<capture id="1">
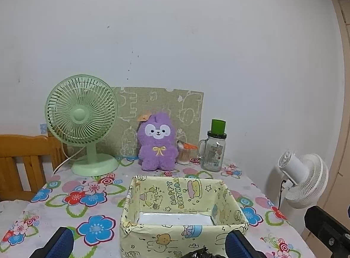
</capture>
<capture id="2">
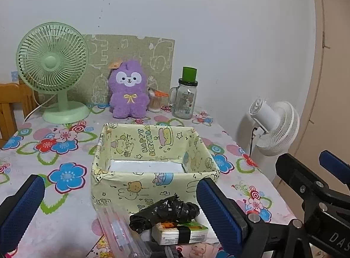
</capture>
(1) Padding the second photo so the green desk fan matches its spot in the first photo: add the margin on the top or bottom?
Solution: Top.
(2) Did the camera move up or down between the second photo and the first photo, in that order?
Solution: Up.
